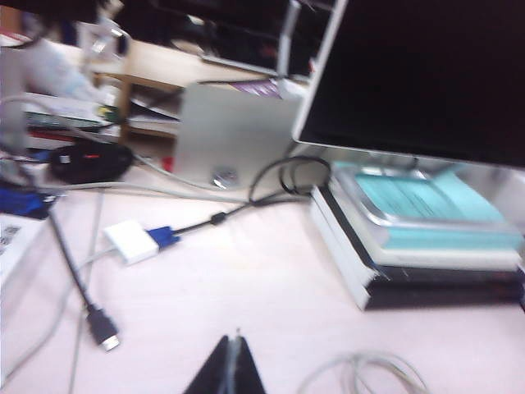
<question>From the jaws, how far left or right is the white adapter? Use cm.</question>
<answer>15.7 cm left</answer>
<question>Robot, how far forward along the approach axis is the white adapter from your fingertips? Use cm.</question>
<answer>30.1 cm</answer>
